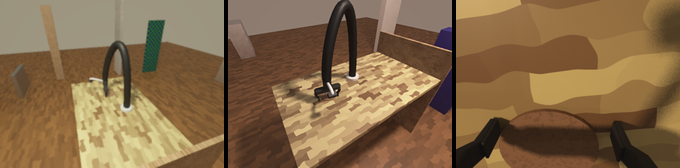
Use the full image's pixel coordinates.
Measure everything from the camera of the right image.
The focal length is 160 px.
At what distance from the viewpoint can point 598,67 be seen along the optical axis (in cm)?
13.0

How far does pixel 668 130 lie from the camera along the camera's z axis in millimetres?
160

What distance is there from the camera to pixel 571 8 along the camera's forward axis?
110 mm

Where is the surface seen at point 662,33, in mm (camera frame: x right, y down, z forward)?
(67, -36, 117)

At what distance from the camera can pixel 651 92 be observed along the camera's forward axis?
14.0 centimetres

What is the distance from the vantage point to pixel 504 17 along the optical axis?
0.113 metres

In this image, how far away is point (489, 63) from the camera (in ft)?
0.424

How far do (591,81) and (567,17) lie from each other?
5.3cm

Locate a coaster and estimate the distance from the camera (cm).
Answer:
(548, 140), 16.2 cm

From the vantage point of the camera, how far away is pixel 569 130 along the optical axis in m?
0.156

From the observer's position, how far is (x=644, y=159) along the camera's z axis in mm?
116

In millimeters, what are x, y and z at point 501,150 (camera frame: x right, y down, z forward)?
(-69, 69, 170)
